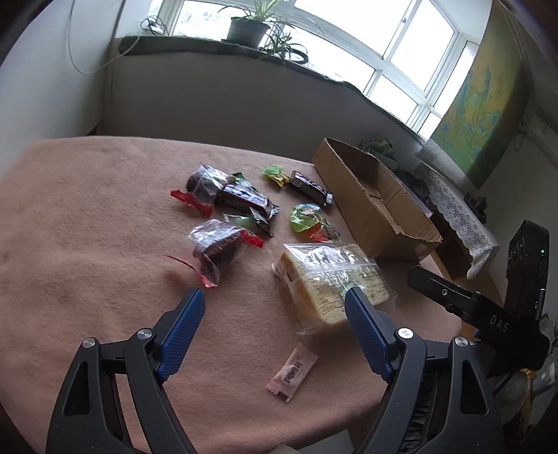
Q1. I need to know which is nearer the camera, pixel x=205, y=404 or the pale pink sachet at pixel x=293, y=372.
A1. Pixel x=205, y=404 is the nearer one.

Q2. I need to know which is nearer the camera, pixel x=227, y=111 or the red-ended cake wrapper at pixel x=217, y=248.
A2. The red-ended cake wrapper at pixel x=217, y=248 is the nearer one.

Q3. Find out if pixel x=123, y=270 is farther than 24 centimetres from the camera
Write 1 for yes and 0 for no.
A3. 0

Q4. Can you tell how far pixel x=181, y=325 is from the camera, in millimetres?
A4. It's about 82 millimetres away.

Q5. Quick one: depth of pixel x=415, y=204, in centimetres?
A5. Somewhere near 35.5 centimetres.

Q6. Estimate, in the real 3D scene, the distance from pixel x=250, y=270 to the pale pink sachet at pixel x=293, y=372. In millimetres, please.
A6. roughly 103 millimetres

